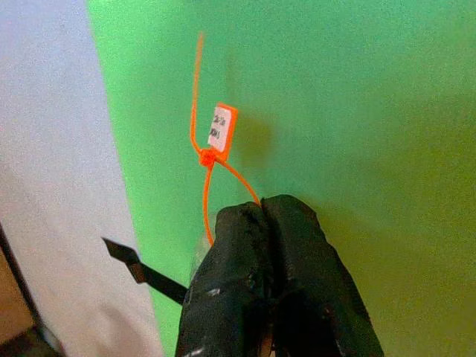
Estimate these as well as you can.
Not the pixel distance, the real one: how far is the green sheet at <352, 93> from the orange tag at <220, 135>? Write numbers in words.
forty-four millimetres
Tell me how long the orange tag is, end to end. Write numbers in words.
seventeen millimetres
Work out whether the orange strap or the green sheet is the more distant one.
the orange strap
